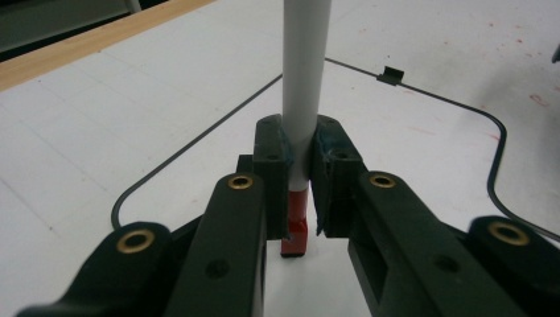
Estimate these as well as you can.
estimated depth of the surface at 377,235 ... 6.6 centimeters
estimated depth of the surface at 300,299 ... 11.8 centimeters
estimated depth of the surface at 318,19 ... 7.6 centimeters
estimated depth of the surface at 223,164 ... 16.8 centimeters
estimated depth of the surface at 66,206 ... 15.2 centimeters
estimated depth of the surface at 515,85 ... 23.2 centimeters
